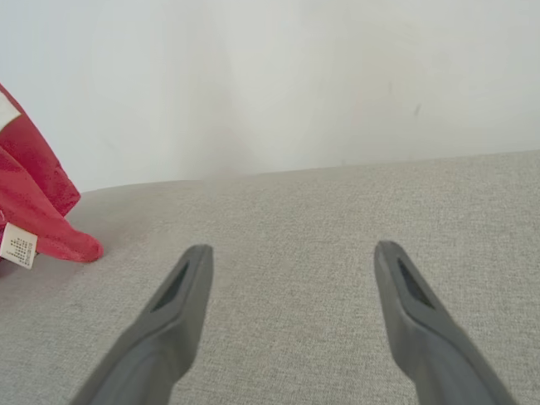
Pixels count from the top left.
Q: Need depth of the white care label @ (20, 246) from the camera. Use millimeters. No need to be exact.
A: Approx. 386 millimetres
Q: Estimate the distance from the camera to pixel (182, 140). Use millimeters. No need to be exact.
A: Approx. 752 millimetres
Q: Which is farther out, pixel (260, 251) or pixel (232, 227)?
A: Pixel (232, 227)
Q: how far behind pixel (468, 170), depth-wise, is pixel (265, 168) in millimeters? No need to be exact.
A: Approx. 349 millimetres
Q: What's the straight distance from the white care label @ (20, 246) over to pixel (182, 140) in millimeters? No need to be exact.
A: Approx. 402 millimetres
